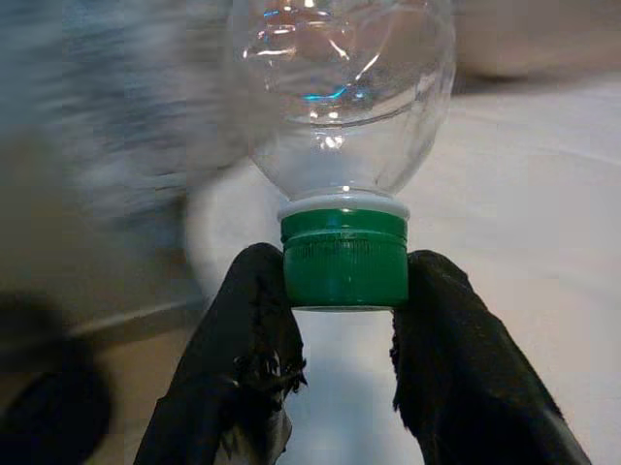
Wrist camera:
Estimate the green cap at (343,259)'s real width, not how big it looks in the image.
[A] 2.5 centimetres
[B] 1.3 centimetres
[A] 2.5 centimetres
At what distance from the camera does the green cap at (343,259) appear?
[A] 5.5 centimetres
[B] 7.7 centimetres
[B] 7.7 centimetres
